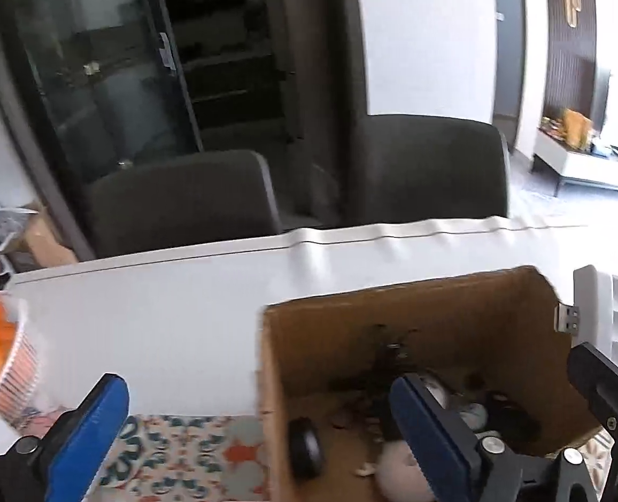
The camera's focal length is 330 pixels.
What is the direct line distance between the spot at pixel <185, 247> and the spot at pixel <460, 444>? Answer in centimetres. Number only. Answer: 52.6
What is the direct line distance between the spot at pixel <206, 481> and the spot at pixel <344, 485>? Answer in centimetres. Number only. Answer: 13.3
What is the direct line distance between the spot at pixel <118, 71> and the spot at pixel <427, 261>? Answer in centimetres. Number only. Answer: 135.1
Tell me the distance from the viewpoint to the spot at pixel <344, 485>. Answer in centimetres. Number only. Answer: 23.8
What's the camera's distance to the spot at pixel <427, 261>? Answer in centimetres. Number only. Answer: 46.9
